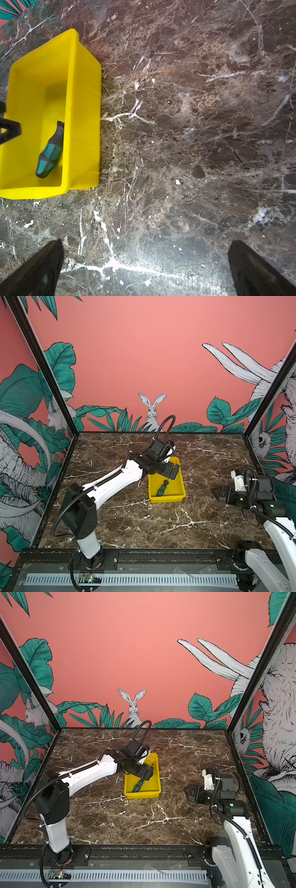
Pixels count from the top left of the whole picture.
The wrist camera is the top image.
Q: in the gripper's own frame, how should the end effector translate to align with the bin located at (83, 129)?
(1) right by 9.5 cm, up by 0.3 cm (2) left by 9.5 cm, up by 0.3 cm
(2)
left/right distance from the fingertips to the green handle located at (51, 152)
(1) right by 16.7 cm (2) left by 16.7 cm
(2)
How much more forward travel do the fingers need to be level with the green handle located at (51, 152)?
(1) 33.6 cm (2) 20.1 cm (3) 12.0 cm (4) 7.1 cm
(2)
